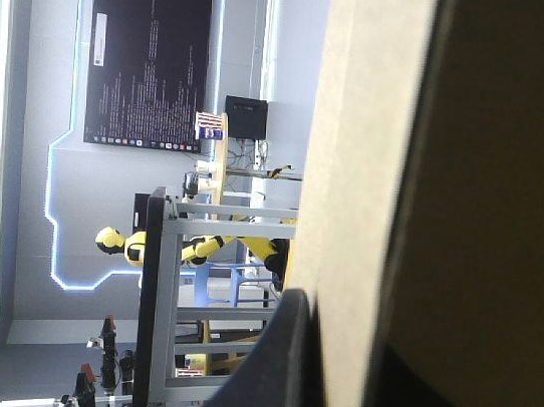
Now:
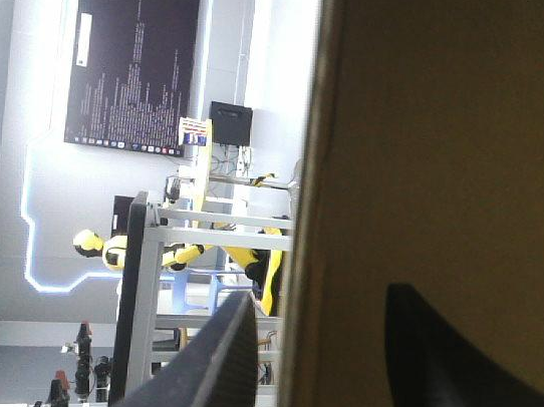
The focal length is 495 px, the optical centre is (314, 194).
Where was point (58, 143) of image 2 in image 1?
[78, 143]
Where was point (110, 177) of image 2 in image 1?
[130, 175]
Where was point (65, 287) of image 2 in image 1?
[90, 284]
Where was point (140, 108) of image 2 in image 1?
[156, 106]
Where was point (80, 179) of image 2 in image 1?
[101, 178]
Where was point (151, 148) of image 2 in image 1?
[168, 145]
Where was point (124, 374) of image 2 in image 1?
[148, 368]
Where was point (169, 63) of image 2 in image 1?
[183, 60]
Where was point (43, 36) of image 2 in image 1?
[60, 37]
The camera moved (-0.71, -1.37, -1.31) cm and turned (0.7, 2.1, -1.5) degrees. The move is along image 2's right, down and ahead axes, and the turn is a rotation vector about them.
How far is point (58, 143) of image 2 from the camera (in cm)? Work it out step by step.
Same point in image 1: (78, 143)
Lens distortion: small
Corrected for the turn = (78, 143) rotated by (-0.7, -2.1, 1.5) degrees = (57, 142)
Shift in x = 57 - 58 = -1 px, too small to triangulate
Depth by eye ≈ 546.8 cm
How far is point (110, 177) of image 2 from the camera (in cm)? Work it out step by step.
Same point in image 1: (130, 175)
Lens distortion: small
Corrected for the turn = (130, 175) rotated by (-0.7, -2.1, 1.5) degrees = (110, 176)
Shift in y = 176 - 177 = -1 px, too small to triangulate
Depth by eye ≈ 561.0 cm
